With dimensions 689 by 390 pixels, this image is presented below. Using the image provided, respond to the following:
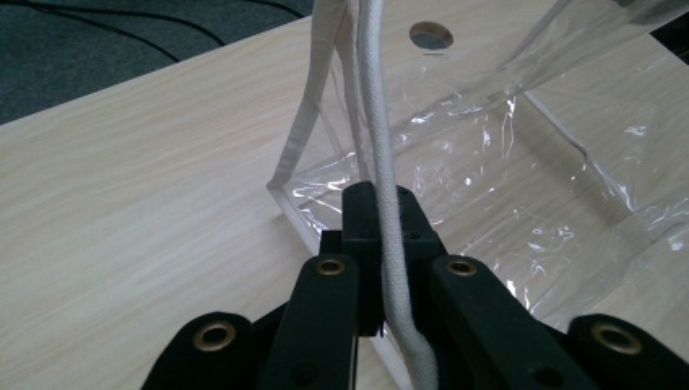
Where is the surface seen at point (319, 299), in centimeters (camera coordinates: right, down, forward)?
(-0.5, 1.9, 6.5)

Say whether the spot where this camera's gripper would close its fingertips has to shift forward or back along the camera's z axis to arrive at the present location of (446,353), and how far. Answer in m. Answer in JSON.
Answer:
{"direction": "back", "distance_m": 0.044}

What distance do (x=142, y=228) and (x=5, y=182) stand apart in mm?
112

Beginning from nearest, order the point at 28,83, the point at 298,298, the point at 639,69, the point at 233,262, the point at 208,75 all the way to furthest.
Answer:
the point at 298,298 < the point at 233,262 < the point at 208,75 < the point at 639,69 < the point at 28,83

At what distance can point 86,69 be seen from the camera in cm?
106.3

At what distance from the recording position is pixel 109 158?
28.7 cm

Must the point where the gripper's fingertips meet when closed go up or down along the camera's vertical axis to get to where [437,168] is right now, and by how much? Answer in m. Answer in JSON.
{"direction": "up", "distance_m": 0.032}

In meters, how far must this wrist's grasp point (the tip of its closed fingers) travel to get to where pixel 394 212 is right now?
0.033

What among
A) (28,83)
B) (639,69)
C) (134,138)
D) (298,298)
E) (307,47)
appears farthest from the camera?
(28,83)

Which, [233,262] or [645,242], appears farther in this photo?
[645,242]

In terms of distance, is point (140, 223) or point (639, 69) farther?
point (639, 69)

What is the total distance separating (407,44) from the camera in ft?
1.228

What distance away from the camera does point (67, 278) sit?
0.808ft

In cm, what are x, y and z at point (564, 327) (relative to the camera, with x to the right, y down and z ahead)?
(17.0, 10.2, 27.0)

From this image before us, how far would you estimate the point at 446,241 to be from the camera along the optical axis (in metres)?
0.287

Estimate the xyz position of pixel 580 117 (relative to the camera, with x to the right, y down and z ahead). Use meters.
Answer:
(0.242, -0.079, 0.358)

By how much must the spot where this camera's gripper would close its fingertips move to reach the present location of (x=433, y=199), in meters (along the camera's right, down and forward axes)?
(0.066, -0.004, 0.188)

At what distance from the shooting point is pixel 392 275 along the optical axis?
0.078 meters

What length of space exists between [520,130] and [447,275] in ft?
1.048

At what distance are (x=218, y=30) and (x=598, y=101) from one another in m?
1.161

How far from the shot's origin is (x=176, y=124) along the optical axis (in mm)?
306

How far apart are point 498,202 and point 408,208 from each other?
9.48 inches

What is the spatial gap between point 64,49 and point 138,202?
3.818 feet

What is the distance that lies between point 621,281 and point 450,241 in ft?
0.485

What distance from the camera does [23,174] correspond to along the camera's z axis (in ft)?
0.895

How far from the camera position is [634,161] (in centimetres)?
34.3

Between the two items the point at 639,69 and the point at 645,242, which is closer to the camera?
the point at 645,242
